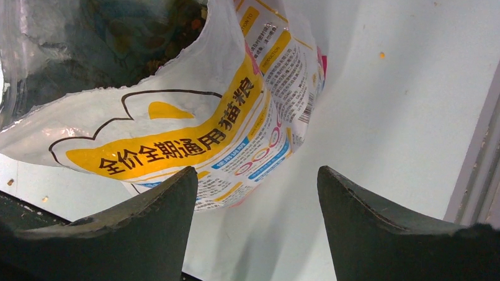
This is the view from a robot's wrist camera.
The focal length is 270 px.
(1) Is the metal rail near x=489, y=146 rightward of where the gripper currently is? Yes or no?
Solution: Yes.
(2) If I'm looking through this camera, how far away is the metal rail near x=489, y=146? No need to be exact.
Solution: 39 centimeters.
